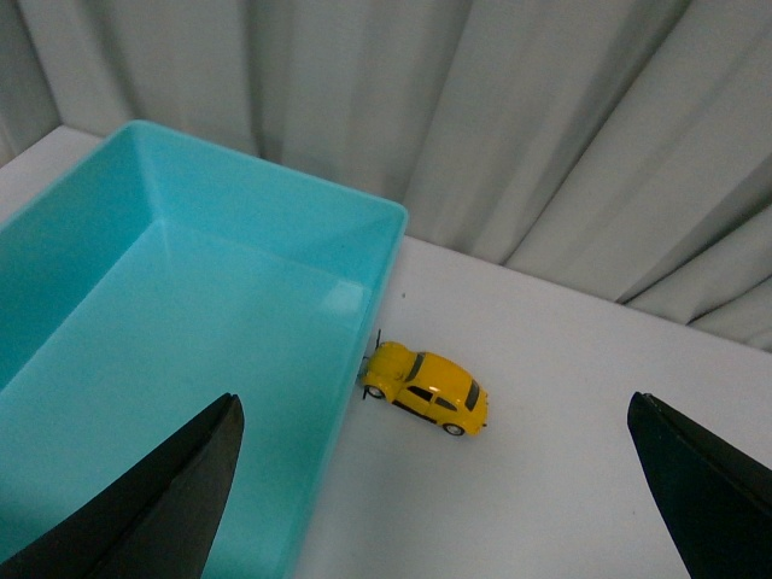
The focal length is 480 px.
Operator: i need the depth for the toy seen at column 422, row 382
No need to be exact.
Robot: Roughly 38 centimeters from the viewpoint.
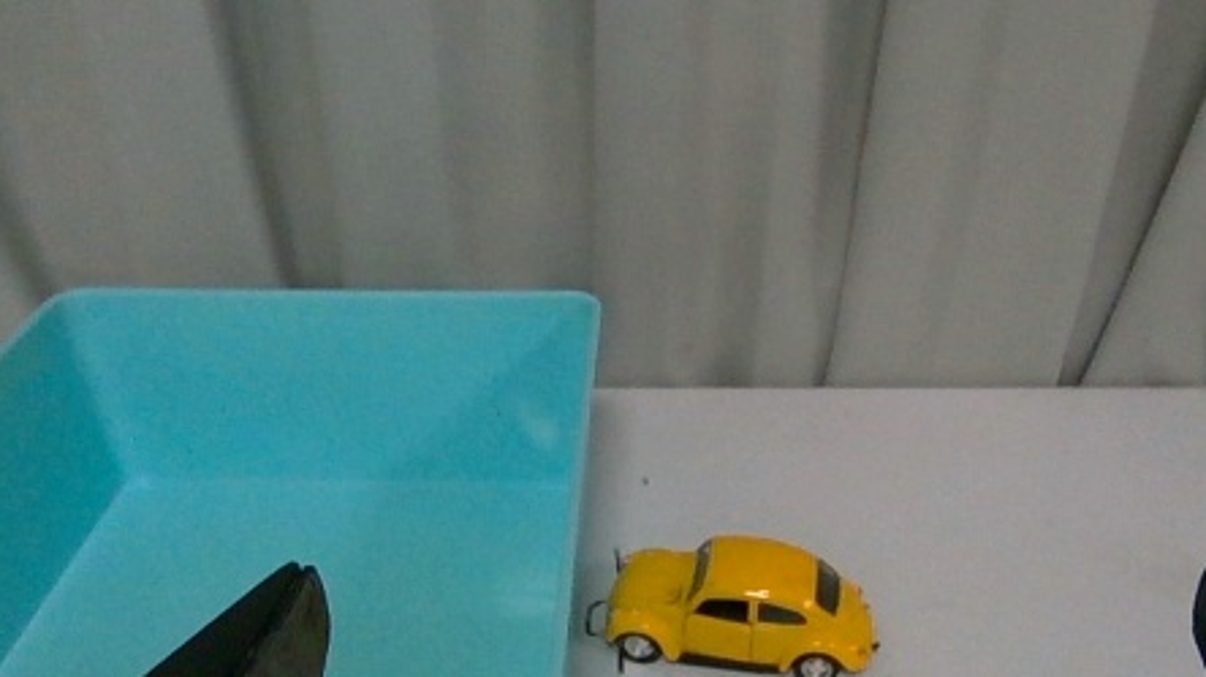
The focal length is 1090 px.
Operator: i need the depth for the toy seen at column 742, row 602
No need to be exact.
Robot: Roughly 42 centimeters from the viewpoint.
